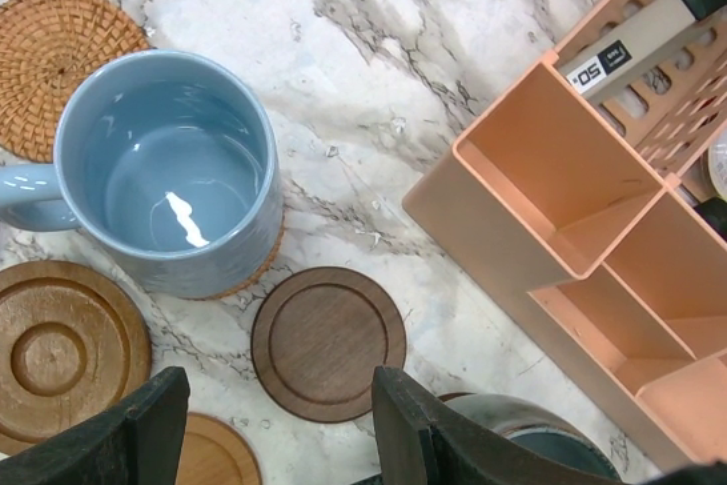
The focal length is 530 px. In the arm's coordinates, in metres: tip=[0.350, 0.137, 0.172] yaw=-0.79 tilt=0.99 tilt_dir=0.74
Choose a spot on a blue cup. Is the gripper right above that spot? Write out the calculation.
Blue cup: pixel (163, 168)
Where the gripper would land: (267, 373)
Error right in the image ≈ -0.059 m
Error up in the image ≈ 0.114 m
Image right, in the arm's axes = (cos(yaw), sin(yaw)) = (cos(-0.79), sin(-0.79)) = (0.704, -0.710)
Image up, in the arm's axes = (-sin(yaw), cos(yaw)) = (0.710, 0.704)
Move = error right × image right + error up × image up = -0.059 × (0.704, -0.710) + 0.114 × (0.710, 0.704) = (0.039, 0.122) m
Goal = tip + move = (0.350, 0.137) + (0.039, 0.122) = (0.389, 0.259) m
Distance to move = √(0.039² + 0.122²) = 0.128 m
Lined up (within 0.02 m)? 0.128 ≥ 0.02, so no
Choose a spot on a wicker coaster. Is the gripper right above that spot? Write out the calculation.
Wicker coaster: pixel (48, 39)
Where the gripper would land: (267, 373)
Error right in the image ≈ -0.128 m
Error up in the image ≈ 0.193 m
Image right, in the arm's axes = (cos(yaw), sin(yaw)) = (cos(-0.79), sin(-0.79)) = (0.704, -0.710)
Image up, in the arm's axes = (-sin(yaw), cos(yaw)) = (0.710, 0.704)
Move = error right × image right + error up × image up = -0.128 × (0.704, -0.710) + 0.193 × (0.710, 0.704) = (0.047, 0.227) m
Goal = tip + move = (0.350, 0.137) + (0.047, 0.227) = (0.397, 0.364) m
Distance to move = √(0.047² + 0.227²) = 0.232 m
Lined up (within 0.02 m)? 0.232 ≥ 0.02, so no
